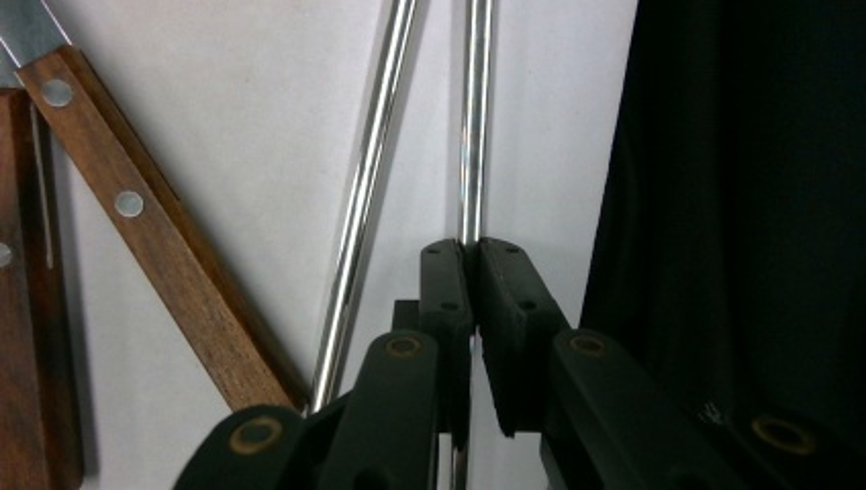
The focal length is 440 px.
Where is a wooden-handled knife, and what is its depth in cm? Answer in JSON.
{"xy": [254, 374], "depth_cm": 10.4}
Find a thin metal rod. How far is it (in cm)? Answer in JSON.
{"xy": [348, 280], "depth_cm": 11.0}
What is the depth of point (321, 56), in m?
0.105
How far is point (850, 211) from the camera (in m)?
0.142
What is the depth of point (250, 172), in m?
0.108
